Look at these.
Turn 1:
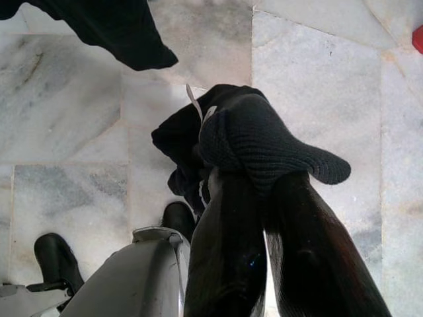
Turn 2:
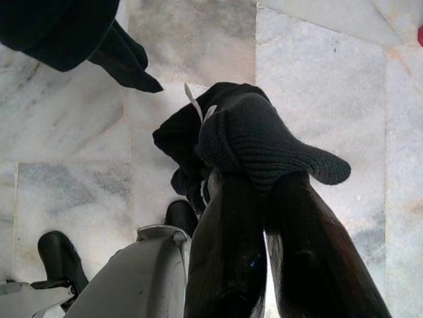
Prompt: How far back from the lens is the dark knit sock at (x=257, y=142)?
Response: Close to 3.0 inches.

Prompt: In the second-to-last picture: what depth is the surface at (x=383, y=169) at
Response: 26.7 inches, roughly.

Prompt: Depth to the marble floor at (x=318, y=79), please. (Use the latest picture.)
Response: It's 26.5 inches away.

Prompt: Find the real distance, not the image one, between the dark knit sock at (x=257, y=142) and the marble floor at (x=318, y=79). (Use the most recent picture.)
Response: I get 26.7 inches.

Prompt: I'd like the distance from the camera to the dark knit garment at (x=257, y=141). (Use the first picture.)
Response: Somewhere near 3.0 inches.

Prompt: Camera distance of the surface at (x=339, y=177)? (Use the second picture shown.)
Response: Around 3.4 inches.

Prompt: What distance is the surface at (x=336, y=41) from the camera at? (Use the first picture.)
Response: 27.2 inches from the camera.

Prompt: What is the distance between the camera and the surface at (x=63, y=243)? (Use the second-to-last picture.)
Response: Its depth is about 24.3 inches.

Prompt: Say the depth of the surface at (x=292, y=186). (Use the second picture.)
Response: Approximately 2.7 inches.

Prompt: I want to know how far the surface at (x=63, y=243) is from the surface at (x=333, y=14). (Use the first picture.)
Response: approx 34.5 inches

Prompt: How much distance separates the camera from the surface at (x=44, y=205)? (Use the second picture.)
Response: Depth: 24.6 inches.

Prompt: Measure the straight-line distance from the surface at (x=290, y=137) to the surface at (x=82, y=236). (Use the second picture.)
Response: That's roughly 26.0 inches.

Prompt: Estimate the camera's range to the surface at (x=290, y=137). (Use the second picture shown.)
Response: Depth: 3.2 inches.

